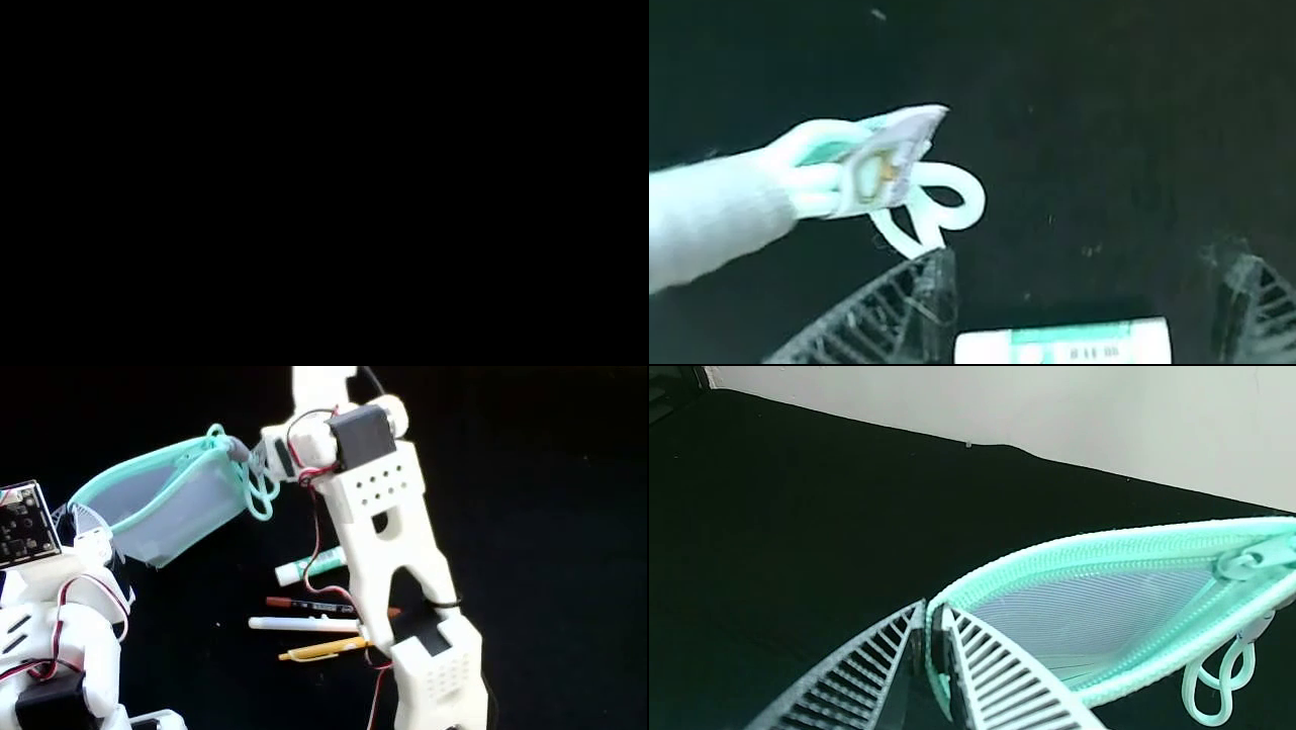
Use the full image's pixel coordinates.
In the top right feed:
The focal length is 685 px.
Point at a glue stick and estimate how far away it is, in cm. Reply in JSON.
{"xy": [1059, 352], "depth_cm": 27.2}
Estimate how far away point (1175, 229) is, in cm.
27.9
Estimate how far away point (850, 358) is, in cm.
10.0
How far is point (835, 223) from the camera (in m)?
0.290
